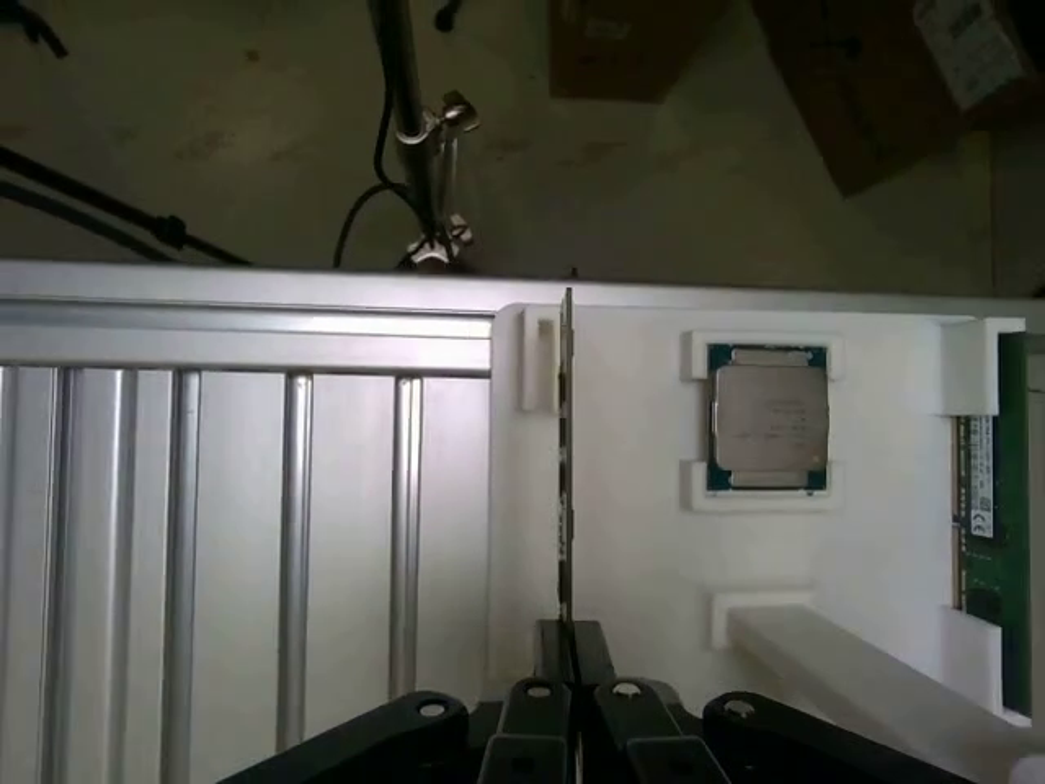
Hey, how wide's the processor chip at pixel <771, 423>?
4.3 cm
